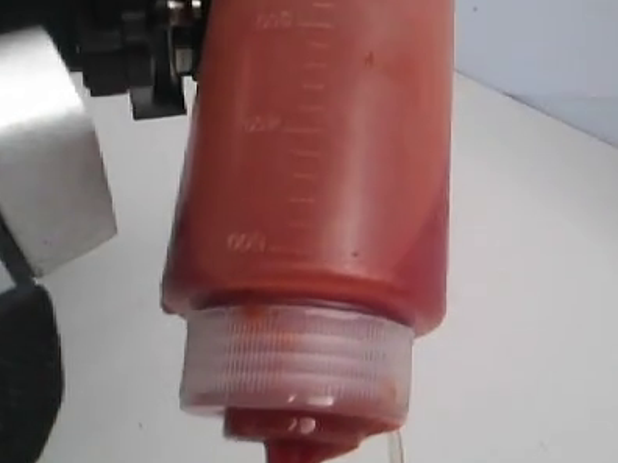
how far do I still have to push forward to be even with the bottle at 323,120 1.6 in.
